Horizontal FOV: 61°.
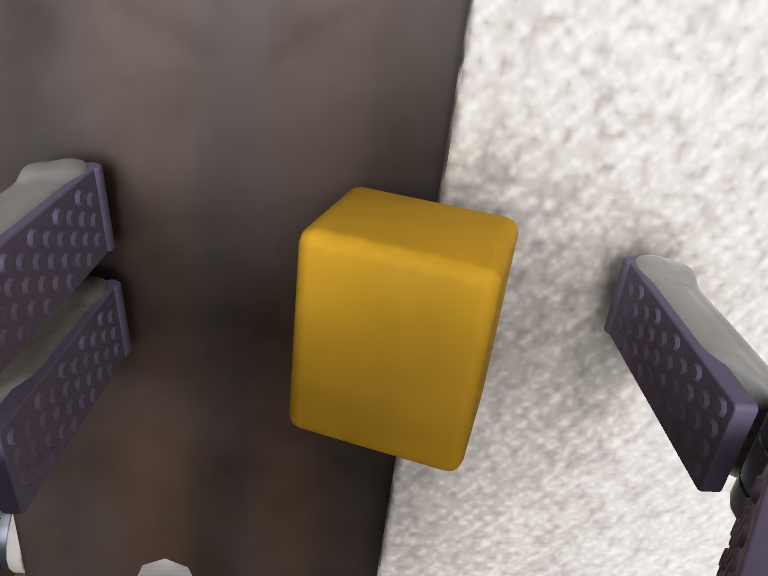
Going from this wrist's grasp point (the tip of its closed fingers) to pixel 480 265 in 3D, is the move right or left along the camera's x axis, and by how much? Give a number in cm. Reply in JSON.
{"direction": "right", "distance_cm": 1.9}

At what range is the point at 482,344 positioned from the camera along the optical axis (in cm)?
11.1

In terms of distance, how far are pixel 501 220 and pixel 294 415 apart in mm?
56

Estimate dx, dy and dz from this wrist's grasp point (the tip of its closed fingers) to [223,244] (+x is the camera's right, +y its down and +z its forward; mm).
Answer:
(-31, -10, 9)

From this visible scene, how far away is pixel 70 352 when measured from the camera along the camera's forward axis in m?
0.119

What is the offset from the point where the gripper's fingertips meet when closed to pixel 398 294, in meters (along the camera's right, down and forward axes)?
(0.006, 0.000, -0.022)

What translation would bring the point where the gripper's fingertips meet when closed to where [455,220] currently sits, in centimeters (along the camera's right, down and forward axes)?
(1.7, -1.4, -1.0)

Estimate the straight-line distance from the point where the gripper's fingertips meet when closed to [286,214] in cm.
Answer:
2.5

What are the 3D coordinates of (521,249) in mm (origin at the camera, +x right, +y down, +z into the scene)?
(30, -8, 140)

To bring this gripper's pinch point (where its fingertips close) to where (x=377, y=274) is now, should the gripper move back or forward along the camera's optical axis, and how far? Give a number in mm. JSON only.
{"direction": "back", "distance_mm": 23}

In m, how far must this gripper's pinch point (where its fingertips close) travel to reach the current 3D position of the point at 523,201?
0.037

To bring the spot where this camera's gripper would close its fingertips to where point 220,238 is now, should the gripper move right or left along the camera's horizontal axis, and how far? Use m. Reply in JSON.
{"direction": "left", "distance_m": 0.032}

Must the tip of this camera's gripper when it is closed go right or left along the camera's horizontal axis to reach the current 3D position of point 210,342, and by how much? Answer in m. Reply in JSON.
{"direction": "left", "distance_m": 0.037}

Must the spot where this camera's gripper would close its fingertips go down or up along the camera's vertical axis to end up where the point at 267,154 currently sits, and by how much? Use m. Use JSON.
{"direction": "up", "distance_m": 0.028}

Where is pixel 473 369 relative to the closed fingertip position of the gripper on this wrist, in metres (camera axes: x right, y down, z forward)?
(0.019, 0.013, -0.020)

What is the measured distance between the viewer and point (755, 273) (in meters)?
0.147

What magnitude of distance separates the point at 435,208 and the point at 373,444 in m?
0.047

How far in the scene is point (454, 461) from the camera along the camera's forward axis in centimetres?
12.3

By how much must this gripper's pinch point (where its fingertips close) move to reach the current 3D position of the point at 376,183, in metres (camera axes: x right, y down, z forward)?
(0.002, -0.023, 0.005)

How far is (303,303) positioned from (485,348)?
0.109ft
